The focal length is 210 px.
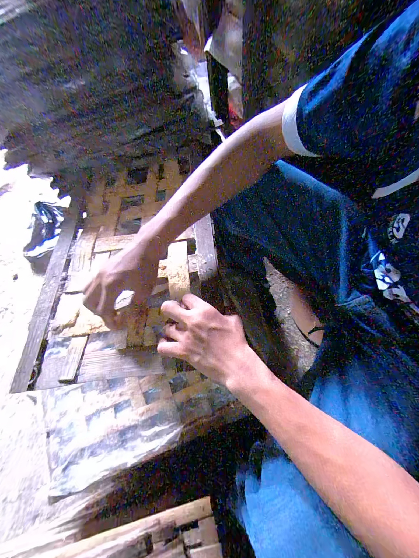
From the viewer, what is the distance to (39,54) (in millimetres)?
382

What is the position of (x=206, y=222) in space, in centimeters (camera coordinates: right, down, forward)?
(-0.5, -10.8, 40.8)

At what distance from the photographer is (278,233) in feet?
1.344

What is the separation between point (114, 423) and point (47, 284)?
35.1cm

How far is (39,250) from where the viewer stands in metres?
0.962

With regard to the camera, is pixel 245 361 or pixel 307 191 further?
pixel 307 191

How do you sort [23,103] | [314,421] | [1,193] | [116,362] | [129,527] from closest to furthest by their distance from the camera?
[314,421] → [116,362] → [129,527] → [23,103] → [1,193]

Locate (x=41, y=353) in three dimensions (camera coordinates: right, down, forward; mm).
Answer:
(-263, 116, 333)

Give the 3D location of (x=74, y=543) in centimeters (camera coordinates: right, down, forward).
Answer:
(-27.7, 54.2, 43.6)

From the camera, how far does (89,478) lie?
453mm

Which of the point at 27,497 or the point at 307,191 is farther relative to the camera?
the point at 27,497

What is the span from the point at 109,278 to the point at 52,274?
18.9cm

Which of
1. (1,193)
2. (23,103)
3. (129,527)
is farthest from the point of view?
(1,193)

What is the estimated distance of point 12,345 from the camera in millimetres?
832

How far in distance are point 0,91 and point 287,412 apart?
0.815 metres

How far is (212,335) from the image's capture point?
0.273m

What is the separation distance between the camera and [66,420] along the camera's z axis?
50.7cm

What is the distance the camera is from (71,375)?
0.315 meters

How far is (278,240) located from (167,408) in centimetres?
44.9

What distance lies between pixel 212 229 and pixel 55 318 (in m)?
0.316

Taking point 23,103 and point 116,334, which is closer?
point 116,334

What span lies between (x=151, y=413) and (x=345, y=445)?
0.419m

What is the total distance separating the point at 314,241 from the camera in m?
0.387
